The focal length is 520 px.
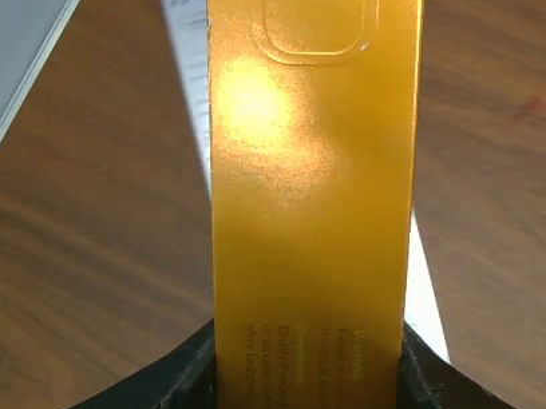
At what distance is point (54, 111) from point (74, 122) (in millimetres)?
12

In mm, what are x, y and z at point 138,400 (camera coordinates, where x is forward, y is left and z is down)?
(85, 21, 31)

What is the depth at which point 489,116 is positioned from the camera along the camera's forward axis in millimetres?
268

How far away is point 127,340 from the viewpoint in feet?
0.898

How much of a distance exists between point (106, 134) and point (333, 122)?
0.213 m

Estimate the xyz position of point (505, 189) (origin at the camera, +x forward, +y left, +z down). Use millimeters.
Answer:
(264, -123, -9)

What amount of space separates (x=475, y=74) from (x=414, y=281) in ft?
0.379

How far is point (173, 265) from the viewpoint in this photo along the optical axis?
0.275 m

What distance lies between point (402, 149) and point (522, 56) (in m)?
0.218

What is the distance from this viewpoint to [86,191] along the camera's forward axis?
0.282m

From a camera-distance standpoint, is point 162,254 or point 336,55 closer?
point 336,55

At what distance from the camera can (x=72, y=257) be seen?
280 mm

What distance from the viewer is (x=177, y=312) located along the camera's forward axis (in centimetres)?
27.3

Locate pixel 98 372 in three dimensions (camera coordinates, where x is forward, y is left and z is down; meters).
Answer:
(0.274, 0.089, 0.086)

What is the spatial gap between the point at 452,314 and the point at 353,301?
0.184 meters

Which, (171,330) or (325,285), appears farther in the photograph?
(171,330)

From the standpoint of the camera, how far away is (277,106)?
0.096 metres

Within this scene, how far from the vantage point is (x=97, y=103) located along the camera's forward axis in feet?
0.936

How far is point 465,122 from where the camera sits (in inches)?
10.59

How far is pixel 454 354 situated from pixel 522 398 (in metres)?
0.044

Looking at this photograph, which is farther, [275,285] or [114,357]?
[114,357]
